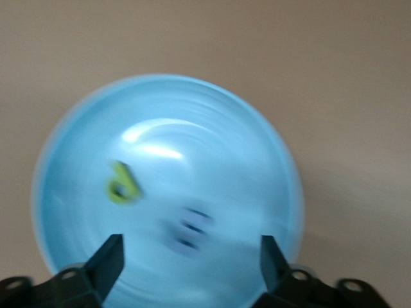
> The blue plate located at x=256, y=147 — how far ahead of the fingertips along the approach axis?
3.4 cm
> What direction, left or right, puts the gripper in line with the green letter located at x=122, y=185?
left
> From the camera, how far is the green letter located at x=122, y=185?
20.4 cm
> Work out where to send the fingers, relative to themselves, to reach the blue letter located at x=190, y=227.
left: 0.4 cm / up: 0.1 cm / forward: 4.0 cm
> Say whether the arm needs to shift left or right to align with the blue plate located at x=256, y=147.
right
